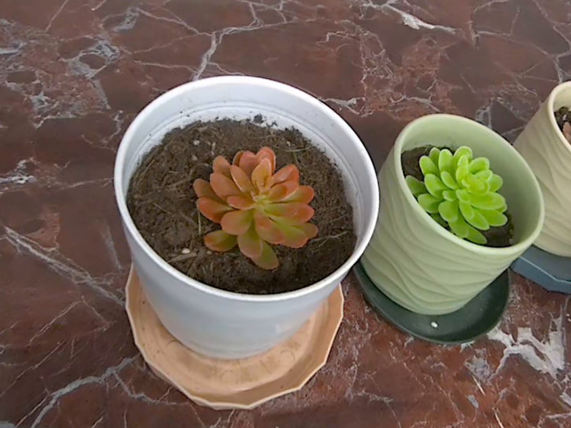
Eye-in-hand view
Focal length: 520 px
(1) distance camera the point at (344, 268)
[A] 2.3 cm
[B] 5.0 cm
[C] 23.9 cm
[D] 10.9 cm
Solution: C
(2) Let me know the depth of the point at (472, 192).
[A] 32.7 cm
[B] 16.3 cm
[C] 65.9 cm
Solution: A
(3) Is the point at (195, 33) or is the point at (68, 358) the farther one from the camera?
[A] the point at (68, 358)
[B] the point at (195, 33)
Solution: B
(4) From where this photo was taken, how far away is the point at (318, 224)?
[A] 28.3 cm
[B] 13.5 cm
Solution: A
